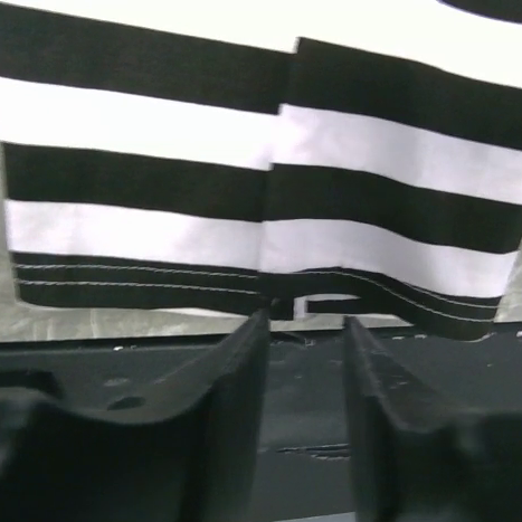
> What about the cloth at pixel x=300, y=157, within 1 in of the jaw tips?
no
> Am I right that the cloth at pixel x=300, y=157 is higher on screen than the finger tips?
yes
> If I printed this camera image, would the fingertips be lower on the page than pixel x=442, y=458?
no
